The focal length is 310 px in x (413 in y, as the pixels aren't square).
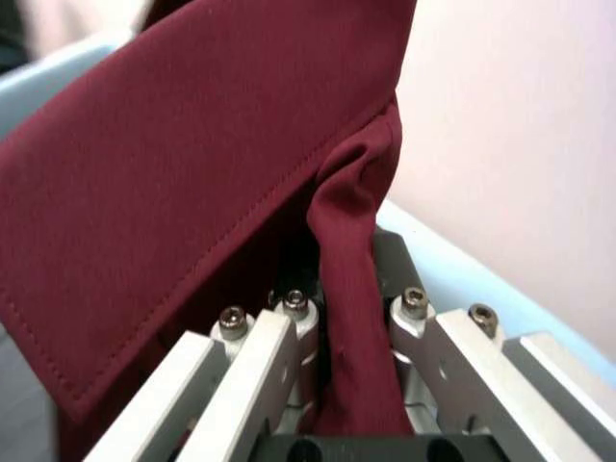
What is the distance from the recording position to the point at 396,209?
0.737 m

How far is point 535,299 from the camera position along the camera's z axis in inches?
23.24

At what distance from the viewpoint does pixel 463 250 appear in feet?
2.193

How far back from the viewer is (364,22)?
0.122 meters

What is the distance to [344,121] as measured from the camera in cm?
11.9

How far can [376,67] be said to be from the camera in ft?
0.418

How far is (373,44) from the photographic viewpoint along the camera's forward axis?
12.5 cm

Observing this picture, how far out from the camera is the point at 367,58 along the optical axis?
125 millimetres
